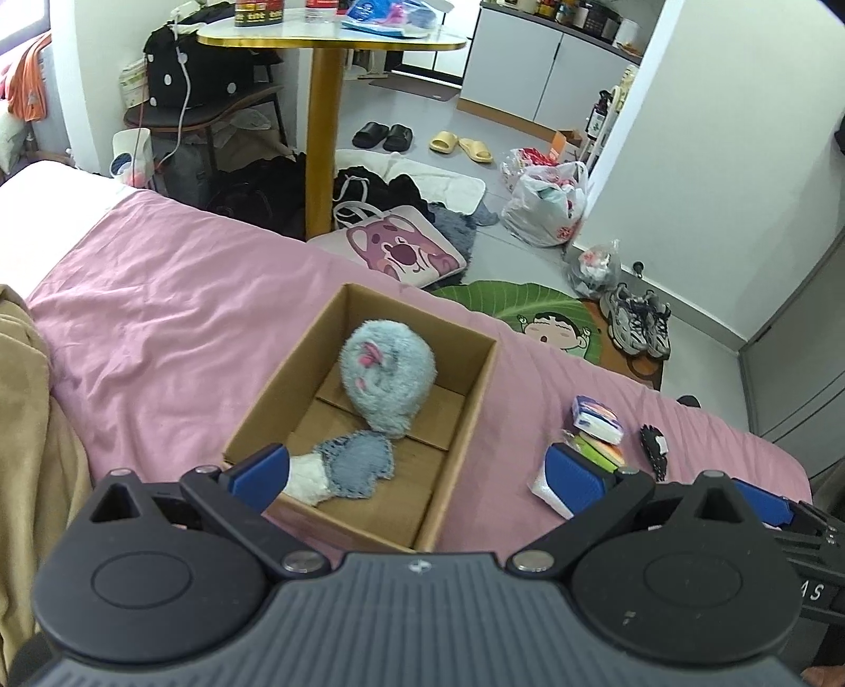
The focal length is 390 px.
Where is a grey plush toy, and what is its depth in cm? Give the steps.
Pixel: (388, 370)
Edges: (361, 414), (409, 328)
Size in the image = sqrt((409 - 361)^2 + (414 - 328)^2) = 98 px
Physical size ≈ 8.5 cm
Depth = focal length * physical size / size in the image = 390 * 8.5 / 98 = 33.8 cm
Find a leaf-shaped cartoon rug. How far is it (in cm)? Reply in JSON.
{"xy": [544, 313], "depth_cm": 117.1}
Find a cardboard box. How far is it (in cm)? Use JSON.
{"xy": [303, 406], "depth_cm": 36.3}
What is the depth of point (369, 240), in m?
1.052
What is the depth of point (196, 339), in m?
0.395
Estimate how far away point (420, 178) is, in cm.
148.5
